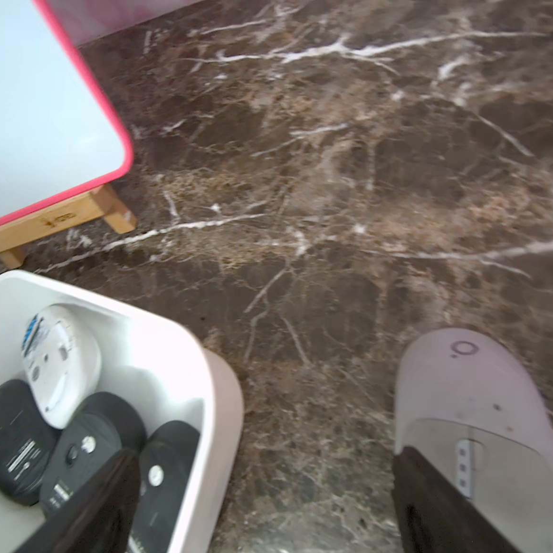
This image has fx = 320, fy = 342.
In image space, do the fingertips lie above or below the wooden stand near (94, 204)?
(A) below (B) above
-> A
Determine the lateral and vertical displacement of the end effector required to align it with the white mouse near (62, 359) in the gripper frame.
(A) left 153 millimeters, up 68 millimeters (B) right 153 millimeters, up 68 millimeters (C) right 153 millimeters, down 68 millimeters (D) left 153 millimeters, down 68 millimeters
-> D
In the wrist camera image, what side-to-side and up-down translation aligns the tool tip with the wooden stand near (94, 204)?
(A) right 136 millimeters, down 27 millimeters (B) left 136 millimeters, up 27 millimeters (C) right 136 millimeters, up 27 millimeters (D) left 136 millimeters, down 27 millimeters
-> B
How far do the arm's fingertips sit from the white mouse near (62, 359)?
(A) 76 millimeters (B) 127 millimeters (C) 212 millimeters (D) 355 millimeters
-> C
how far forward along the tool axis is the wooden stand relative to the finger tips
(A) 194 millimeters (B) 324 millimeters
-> A
